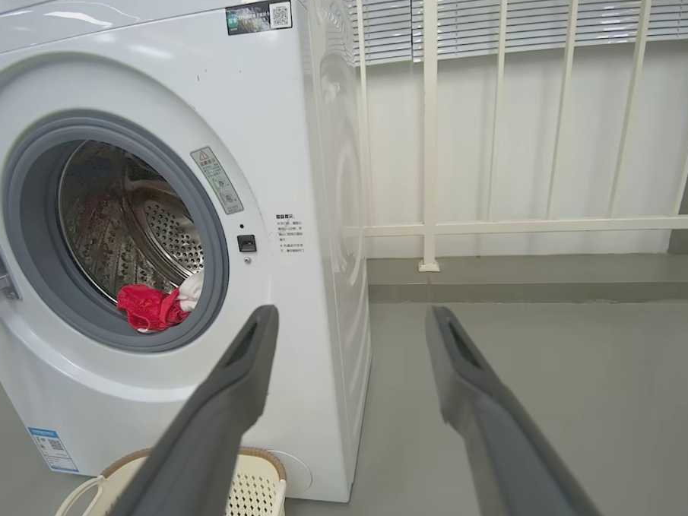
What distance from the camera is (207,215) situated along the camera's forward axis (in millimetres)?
451

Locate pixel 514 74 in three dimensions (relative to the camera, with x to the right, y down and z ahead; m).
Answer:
(0.521, -0.562, 1.120)

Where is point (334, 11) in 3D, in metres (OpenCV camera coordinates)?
(-0.014, -0.337, 0.493)

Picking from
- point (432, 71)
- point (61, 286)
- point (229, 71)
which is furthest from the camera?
point (432, 71)

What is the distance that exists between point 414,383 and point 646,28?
3.412ft

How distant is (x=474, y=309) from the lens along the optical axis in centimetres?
116.7

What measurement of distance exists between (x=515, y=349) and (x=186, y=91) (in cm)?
93.5

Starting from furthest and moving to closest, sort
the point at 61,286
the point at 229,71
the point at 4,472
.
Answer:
the point at 4,472, the point at 61,286, the point at 229,71

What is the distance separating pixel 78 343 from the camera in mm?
557

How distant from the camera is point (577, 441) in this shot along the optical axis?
672 millimetres

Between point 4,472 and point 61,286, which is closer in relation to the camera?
point 61,286

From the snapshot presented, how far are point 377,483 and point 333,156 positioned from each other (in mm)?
547

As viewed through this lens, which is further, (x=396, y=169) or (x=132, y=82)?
(x=396, y=169)

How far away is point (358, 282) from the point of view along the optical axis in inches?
27.55

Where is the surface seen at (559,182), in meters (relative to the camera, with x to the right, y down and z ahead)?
(0.697, -0.243, 1.190)

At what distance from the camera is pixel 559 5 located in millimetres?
1008

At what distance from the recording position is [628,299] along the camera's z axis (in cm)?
114.0

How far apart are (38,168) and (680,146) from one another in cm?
154.2

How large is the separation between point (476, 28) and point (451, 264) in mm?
752

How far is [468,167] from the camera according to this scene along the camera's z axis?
1.228m

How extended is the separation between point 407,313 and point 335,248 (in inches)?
28.73

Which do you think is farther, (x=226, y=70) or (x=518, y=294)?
(x=518, y=294)

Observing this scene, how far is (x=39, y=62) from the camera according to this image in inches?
15.76
